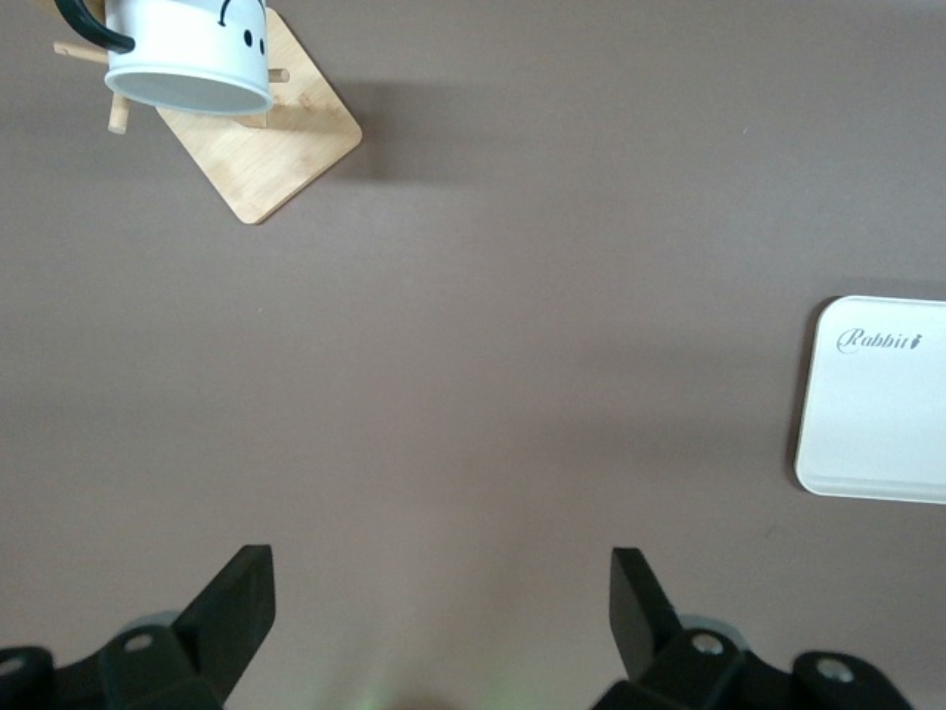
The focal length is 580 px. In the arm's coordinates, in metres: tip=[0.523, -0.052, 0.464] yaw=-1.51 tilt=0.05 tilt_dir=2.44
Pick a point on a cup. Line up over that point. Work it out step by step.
Cup: pixel (185, 55)
Spot straight below the gripper: (483, 364)
Error right in the picture ≈ -0.156 m
Error up in the picture ≈ 0.217 m
Picture right, in the arm's axes = (cos(yaw), sin(yaw)) = (cos(-1.51), sin(-1.51)) = (0.061, -0.998)
Picture up, in the arm's axes = (-sin(yaw), cos(yaw)) = (0.998, 0.061)
Move = error right * picture right + error up * picture up = -0.156 * (0.061, -0.998) + 0.217 * (0.998, 0.061) = (0.207, 0.169) m
Goal = tip + move = (0.523, -0.052) + (0.207, 0.169) = (0.730, 0.117) m
Distance to move = sqrt(0.207^2 + 0.169^2) = 0.267 m
Lined up before the move (within 0.02 m)? 0.267 >= 0.02, so no
